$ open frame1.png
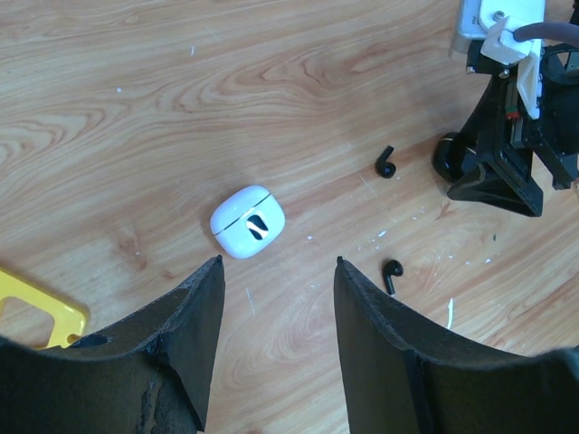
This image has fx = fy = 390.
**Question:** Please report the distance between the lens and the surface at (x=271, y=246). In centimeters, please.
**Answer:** About 31.6 centimetres.

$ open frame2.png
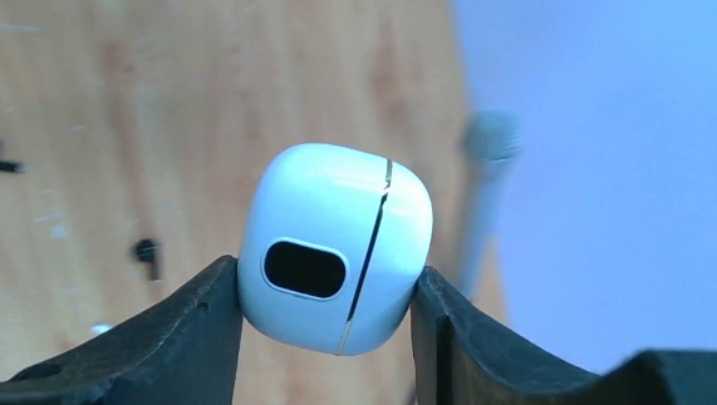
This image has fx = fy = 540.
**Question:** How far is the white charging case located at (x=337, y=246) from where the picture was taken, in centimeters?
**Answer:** Roughly 11.9 centimetres.

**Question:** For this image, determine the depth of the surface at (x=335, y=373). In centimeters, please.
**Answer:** Around 48.5 centimetres.

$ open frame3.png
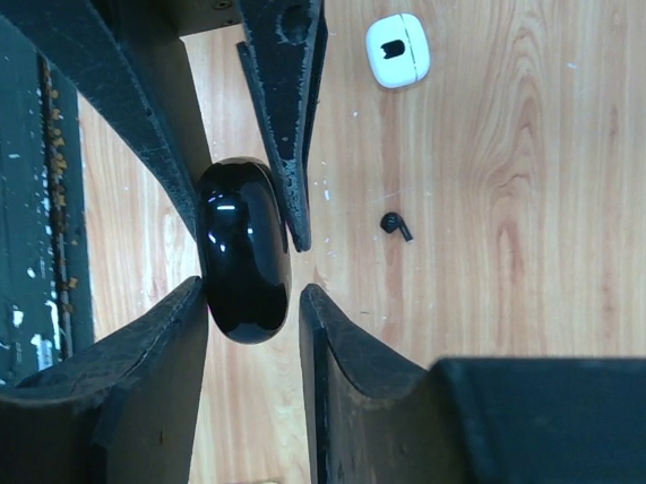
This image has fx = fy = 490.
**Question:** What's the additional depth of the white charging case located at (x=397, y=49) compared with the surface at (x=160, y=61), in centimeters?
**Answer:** Just about 25.0 centimetres.

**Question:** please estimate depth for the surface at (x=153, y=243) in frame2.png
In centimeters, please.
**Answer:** 37.9 centimetres from the camera.

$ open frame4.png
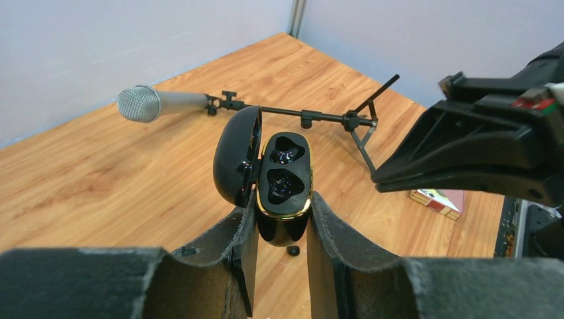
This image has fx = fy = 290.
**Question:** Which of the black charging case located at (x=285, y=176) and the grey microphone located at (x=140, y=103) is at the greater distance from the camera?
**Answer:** I think the grey microphone.

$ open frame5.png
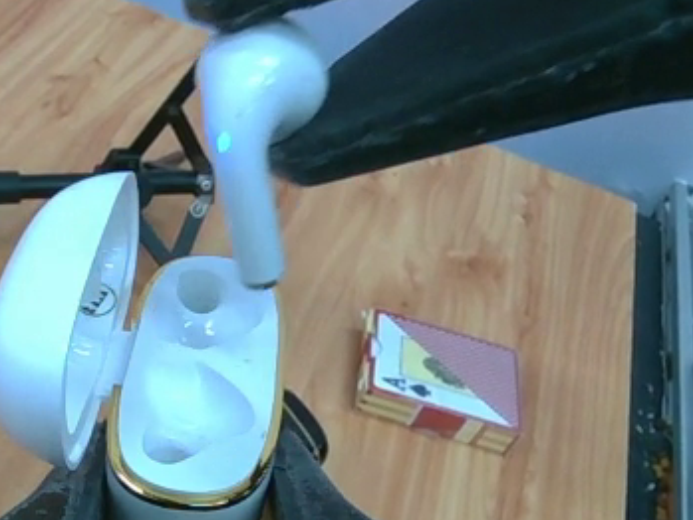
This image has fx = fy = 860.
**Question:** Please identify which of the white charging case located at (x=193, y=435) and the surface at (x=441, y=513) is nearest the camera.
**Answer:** It's the white charging case located at (x=193, y=435).

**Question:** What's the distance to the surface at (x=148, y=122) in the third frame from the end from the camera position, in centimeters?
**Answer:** About 11.9 centimetres from the camera.

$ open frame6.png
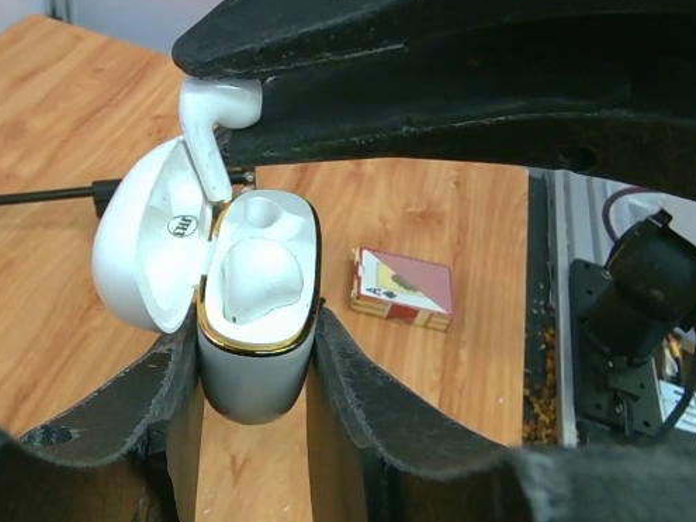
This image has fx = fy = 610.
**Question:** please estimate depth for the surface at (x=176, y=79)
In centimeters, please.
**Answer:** 75.8 centimetres.

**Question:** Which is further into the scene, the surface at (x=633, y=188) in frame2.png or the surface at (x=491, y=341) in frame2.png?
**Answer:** The surface at (x=633, y=188) in frame2.png sits farther back.

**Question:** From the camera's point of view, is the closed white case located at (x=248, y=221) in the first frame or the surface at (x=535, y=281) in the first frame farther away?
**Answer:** The surface at (x=535, y=281) in the first frame, it's more distant.

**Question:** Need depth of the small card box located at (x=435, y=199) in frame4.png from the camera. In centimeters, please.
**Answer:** The camera is 51.0 centimetres from the small card box located at (x=435, y=199) in frame4.png.

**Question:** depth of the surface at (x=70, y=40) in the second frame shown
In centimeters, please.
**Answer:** Depth: 35.8 centimetres.

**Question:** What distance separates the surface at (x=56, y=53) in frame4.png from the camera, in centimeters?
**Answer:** Roughly 42.9 centimetres from the viewpoint.

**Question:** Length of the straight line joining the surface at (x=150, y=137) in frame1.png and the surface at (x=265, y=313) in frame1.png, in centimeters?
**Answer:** I'd say 16.1 centimetres.

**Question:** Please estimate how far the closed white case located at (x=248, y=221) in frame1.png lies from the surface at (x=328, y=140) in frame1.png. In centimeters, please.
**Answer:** Just about 11.0 centimetres.

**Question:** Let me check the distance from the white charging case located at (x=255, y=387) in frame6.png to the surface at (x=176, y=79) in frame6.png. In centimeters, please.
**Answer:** I get 72.7 centimetres.

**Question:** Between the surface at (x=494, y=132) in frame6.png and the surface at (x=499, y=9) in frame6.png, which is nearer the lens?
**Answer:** It's the surface at (x=499, y=9) in frame6.png.

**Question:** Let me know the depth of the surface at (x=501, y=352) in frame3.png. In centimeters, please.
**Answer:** 43.1 centimetres.

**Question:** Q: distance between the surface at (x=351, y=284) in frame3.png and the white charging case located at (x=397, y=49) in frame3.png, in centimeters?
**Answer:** It's about 19.3 centimetres.

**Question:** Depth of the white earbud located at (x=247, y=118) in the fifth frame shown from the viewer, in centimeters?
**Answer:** I'd say 9.6 centimetres.

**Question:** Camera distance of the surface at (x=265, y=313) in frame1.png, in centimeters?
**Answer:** Roughly 31.0 centimetres.

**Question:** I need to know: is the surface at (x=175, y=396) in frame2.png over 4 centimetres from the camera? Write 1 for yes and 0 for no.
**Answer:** 1

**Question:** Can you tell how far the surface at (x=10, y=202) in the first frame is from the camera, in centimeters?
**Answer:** Close to 25.5 centimetres.

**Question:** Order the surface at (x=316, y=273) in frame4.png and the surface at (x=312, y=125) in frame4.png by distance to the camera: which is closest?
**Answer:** The nearer one is the surface at (x=316, y=273) in frame4.png.

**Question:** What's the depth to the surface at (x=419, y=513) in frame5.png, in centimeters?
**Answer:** 45.0 centimetres.

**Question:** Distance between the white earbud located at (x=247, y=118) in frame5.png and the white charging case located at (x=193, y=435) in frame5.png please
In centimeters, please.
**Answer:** I get 4.1 centimetres.

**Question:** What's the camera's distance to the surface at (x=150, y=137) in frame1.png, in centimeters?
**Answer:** It's about 28.9 centimetres away.

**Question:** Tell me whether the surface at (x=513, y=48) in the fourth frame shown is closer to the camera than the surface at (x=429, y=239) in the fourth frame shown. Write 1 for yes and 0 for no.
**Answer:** 0

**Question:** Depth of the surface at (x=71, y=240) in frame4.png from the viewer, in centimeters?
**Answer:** Looks like 36.8 centimetres.

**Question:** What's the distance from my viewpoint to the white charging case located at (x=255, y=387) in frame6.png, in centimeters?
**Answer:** Close to 11.0 centimetres.

